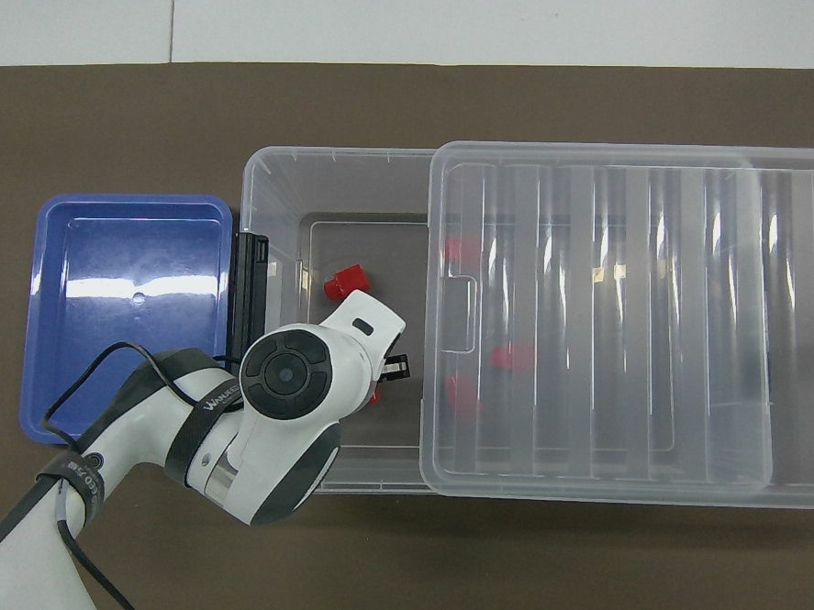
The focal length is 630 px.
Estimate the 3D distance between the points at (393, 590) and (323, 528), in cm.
12.1
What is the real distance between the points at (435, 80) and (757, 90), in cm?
45.6
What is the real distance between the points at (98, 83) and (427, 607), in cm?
85.7
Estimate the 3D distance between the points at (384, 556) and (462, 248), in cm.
41.8
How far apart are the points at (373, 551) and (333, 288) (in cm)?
34.9
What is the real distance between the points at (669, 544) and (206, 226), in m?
0.755
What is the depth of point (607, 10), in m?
0.917
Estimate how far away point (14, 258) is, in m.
0.872
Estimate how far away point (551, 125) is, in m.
0.888
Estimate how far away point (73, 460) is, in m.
0.453
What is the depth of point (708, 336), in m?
0.675
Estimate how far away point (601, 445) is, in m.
0.669
